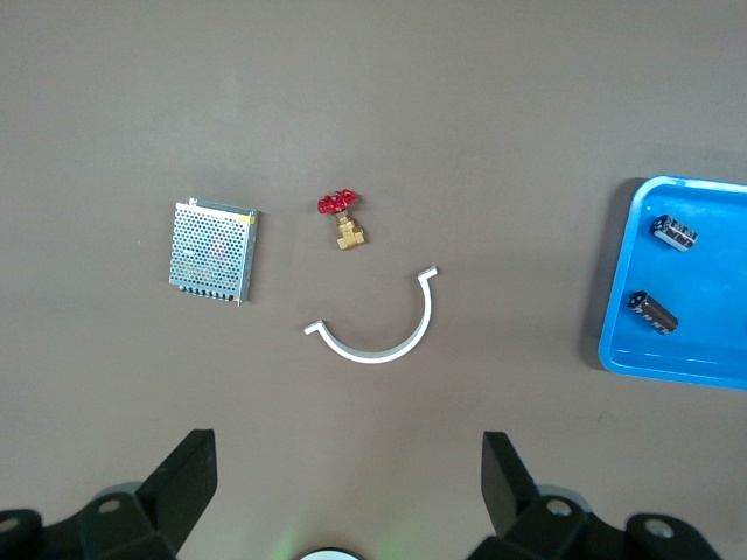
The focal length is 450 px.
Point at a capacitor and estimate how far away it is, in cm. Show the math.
Position in the image: (649, 309)
Edges: (631, 295), (673, 329)
Size in pixels = √((673 - 631)² + (329 - 295)²) = 54 px
True size ≈ 6.9 cm
Depth = focal length · true size / size in pixels = 450 · 6.9 / 54 = 57.5 cm
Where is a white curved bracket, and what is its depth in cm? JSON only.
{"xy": [348, 352], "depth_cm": 63.4}
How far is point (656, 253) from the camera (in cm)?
60.1
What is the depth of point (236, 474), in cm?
70.1
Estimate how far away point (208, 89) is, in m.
0.591
